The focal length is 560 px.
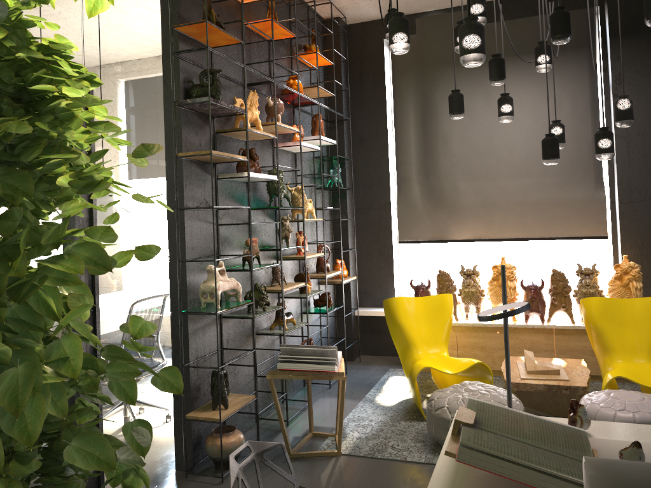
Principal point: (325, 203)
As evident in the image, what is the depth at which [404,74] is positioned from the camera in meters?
6.49

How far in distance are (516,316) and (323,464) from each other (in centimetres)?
288

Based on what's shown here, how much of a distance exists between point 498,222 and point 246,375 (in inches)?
128

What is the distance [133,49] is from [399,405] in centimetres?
349

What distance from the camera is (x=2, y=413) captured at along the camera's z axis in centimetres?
81

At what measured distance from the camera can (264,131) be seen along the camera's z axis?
4828 millimetres

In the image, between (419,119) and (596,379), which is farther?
(419,119)

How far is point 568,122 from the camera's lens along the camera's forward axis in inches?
232

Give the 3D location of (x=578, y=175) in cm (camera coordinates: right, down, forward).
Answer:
(263, -29, 585)

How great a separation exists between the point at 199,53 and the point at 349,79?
300 centimetres

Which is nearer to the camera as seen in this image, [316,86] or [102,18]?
[102,18]

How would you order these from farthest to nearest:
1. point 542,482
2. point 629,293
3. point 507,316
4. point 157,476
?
1. point 629,293
2. point 157,476
3. point 507,316
4. point 542,482

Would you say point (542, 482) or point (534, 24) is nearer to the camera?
point (542, 482)

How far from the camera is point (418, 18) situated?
6439 mm

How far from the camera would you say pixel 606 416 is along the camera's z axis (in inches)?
137

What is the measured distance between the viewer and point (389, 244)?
6.53 metres

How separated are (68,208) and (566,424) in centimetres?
170

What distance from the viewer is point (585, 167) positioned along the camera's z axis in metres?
5.83

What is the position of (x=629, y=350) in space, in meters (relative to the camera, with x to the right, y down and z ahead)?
(2.40, 1.16, 4.45)

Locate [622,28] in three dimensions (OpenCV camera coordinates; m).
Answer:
(2.92, -1.72, 5.53)

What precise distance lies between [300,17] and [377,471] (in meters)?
4.30

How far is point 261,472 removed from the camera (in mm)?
3635

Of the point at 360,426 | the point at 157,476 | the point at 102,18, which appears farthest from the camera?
the point at 360,426
